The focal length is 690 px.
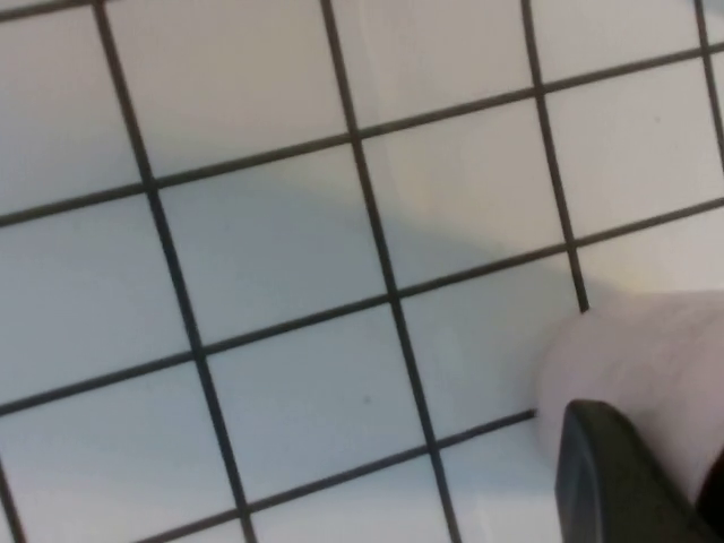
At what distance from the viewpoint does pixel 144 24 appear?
0.574ft

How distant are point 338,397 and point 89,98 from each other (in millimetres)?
99

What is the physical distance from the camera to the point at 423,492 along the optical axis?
0.637 feet

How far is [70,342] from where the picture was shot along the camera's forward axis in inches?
6.85

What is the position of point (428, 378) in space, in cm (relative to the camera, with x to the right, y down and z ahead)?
(1.8, 2.8, 19.4)

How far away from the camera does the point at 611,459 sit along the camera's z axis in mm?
92

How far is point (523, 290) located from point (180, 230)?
0.10m

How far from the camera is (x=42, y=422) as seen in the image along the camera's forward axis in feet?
0.57

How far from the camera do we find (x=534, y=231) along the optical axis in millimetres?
199

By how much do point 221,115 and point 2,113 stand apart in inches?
2.00

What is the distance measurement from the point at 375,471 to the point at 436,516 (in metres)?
0.02

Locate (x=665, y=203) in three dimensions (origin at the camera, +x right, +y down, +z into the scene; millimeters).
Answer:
(89, -22, 206)

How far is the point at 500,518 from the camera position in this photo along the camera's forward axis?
7.83 inches

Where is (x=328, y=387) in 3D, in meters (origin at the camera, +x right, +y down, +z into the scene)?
(-0.010, 0.030, 0.188)

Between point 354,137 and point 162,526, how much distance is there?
4.50 inches

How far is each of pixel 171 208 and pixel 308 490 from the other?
8.4 cm

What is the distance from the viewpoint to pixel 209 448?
0.18 m

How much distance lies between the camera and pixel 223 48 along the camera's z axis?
0.18 m
